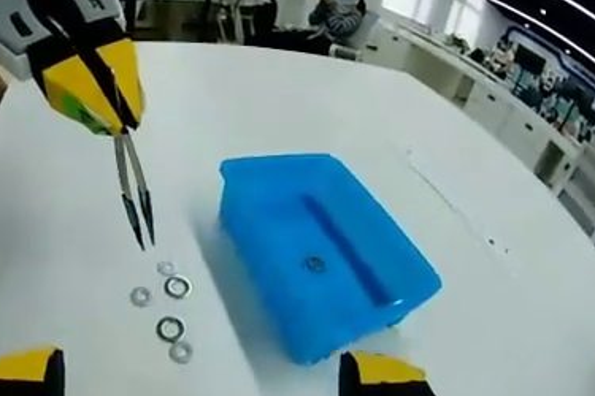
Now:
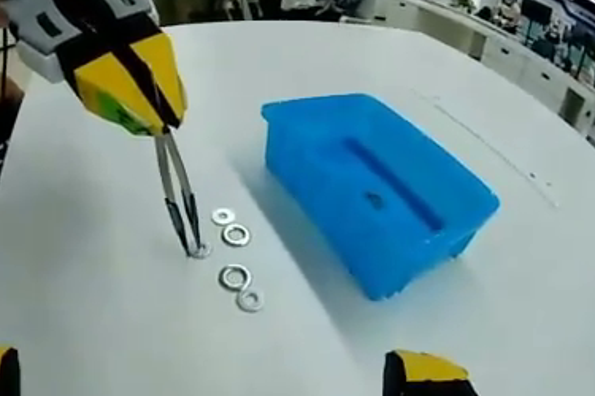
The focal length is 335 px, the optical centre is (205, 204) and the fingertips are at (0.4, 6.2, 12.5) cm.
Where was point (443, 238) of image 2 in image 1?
[379, 309]
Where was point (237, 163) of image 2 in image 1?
[192, 213]
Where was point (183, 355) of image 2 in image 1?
[116, 394]
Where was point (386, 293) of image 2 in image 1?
[312, 359]
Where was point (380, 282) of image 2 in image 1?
[307, 349]
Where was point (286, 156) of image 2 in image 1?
[238, 214]
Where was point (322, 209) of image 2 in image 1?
[264, 271]
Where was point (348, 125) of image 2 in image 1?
[306, 184]
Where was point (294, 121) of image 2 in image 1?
[251, 179]
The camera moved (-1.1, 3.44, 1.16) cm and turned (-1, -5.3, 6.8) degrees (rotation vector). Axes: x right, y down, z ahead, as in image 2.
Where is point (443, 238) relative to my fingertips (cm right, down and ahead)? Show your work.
In image 1: (379, 309)
Lens distortion: too large to triangulate
Estimated depth ~ 14.9 cm
Right of the camera ~ 13.0 cm
Down from the camera ~ 1.9 cm
Offset = (right, down, depth) - fingertips = (13.0, 1.9, 14.9) - (0.4, 6.2, 12.5) = (12.6, -4.3, 2.4) cm
Between the fingers? no
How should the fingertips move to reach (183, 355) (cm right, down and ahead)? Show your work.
In image 1: (116, 394)
Lens distortion: too large to triangulate
Estimated depth ~ 16.2 cm
Right of the camera ~ -1.2 cm
Down from the camera ~ 7.9 cm
Offset = (right, down, depth) - fingertips = (-1.2, 7.9, 16.2) - (0.4, 6.2, 12.5) = (-1.6, 1.7, 3.7) cm
Between the fingers? no
